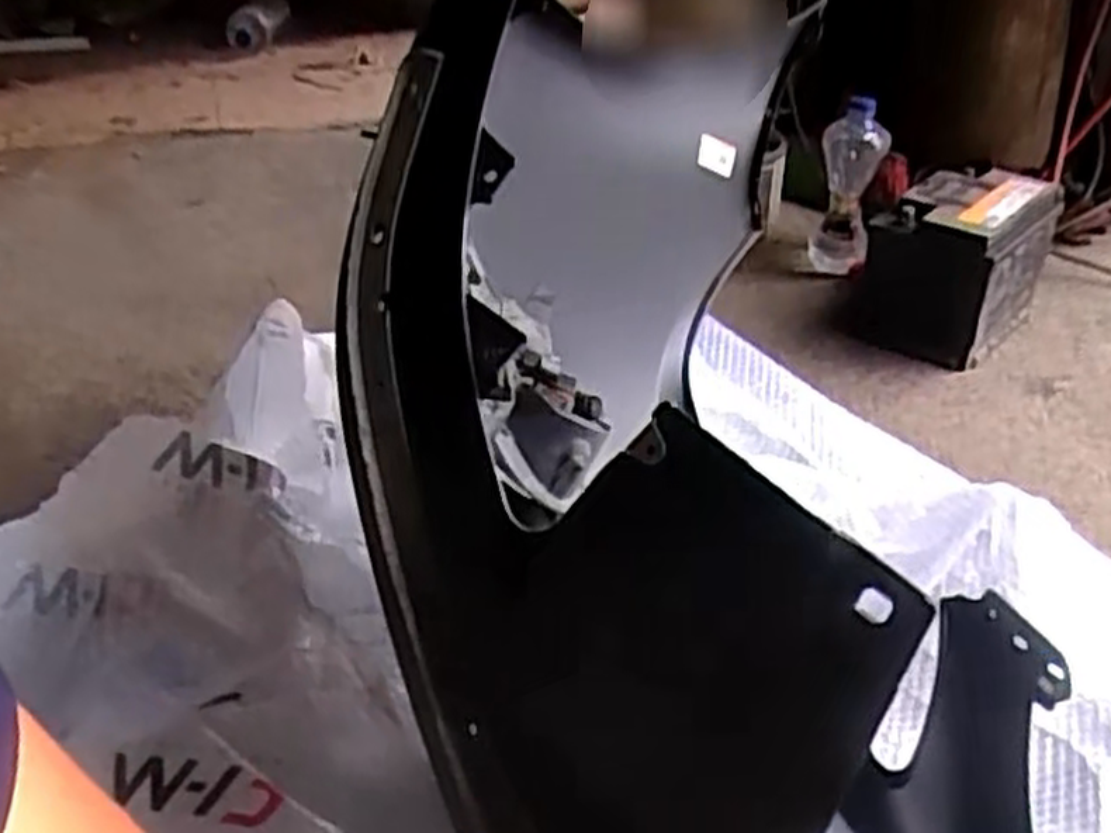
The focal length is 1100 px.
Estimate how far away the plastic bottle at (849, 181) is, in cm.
155.9
